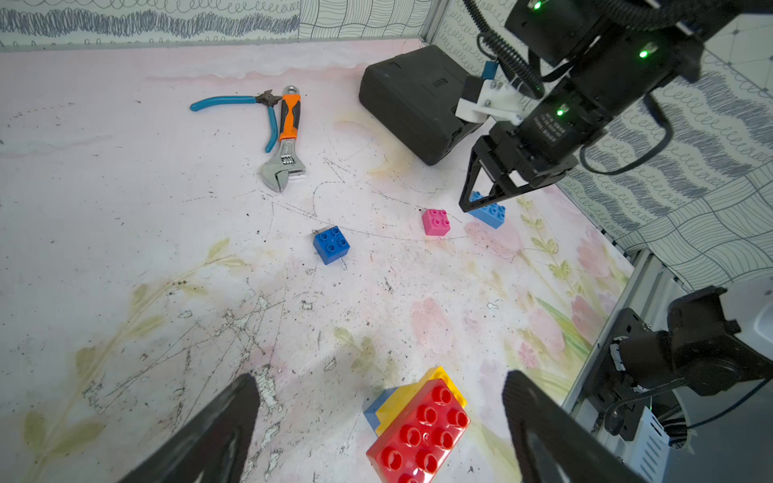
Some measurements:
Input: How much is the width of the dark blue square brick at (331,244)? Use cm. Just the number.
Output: 3.6
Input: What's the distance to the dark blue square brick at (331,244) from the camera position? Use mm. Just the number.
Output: 317
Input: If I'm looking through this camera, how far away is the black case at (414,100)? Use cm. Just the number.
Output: 44.5
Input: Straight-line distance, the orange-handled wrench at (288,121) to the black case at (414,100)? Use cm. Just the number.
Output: 20.2
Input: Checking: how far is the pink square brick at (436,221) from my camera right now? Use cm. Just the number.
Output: 39.3
